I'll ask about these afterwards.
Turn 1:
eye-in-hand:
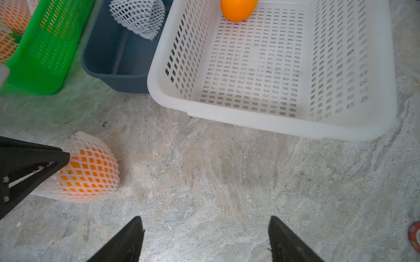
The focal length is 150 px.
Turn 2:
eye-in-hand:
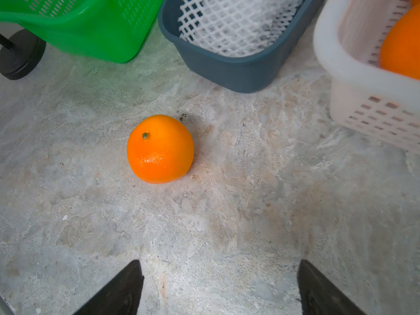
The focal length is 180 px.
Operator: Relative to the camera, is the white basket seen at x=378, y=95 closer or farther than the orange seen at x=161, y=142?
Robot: Closer
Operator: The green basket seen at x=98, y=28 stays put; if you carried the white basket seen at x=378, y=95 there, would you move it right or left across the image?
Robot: Left
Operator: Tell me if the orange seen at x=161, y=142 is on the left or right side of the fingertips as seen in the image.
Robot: Left
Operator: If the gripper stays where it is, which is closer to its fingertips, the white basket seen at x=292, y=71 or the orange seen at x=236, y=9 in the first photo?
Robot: The white basket
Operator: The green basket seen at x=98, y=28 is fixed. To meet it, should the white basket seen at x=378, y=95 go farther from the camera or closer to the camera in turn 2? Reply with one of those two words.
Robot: Farther
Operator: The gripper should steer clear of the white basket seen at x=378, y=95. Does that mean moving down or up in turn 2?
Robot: Down
